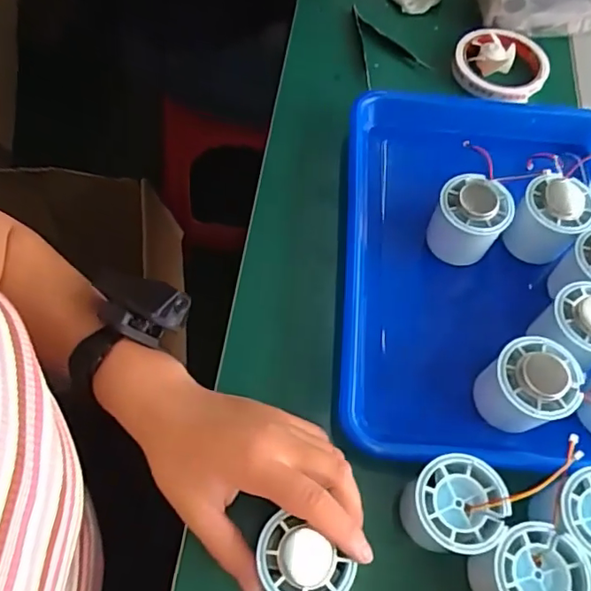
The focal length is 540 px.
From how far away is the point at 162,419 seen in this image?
0.33 meters

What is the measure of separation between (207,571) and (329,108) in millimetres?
500

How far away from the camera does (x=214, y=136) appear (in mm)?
1007

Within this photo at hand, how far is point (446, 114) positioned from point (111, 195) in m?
0.57

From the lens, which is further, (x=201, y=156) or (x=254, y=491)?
(x=201, y=156)

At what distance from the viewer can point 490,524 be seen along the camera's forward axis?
1.039 ft

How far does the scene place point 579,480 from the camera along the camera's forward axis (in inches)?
12.93

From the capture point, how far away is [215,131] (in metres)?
1.00

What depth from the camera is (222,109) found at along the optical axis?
94.7 centimetres

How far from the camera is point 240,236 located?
1140 millimetres

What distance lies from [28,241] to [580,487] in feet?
1.43

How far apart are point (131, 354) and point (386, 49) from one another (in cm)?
40.8

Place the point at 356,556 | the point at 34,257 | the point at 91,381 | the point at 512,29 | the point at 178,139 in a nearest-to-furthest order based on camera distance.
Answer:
the point at 356,556, the point at 91,381, the point at 34,257, the point at 512,29, the point at 178,139

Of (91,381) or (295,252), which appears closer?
(91,381)

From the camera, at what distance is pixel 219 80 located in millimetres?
882

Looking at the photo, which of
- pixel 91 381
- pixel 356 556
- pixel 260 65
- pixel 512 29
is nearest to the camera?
pixel 356 556

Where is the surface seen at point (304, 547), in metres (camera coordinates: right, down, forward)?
(0.005, 0.140, 0.296)

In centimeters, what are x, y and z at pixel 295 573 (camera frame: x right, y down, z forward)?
(0.0, 15.1, 28.9)

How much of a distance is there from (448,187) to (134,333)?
256 mm

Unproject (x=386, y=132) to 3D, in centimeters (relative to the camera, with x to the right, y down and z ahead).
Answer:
(8.6, -15.6, 52.2)

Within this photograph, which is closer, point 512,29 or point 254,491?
point 254,491

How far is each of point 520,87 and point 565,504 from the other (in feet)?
1.28

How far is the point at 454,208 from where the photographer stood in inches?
16.11
